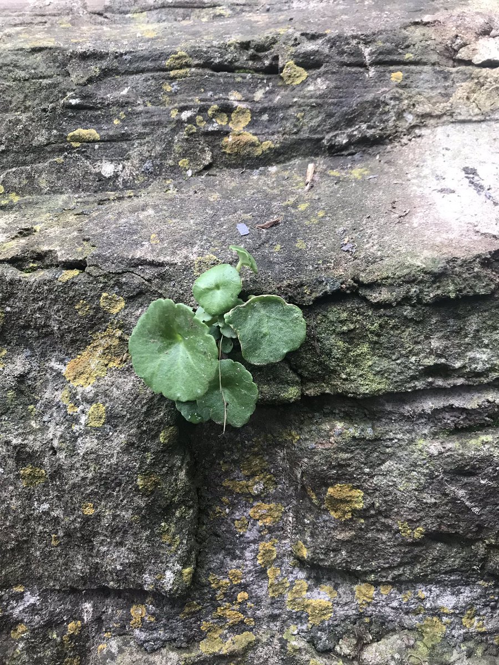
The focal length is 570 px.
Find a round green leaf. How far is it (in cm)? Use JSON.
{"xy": [173, 350], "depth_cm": 26.5}
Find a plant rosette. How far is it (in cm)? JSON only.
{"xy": [208, 343], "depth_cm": 26.1}
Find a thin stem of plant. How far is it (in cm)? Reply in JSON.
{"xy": [220, 384], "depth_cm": 27.5}
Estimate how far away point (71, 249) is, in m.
0.309
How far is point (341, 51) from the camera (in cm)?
35.7
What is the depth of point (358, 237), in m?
0.299
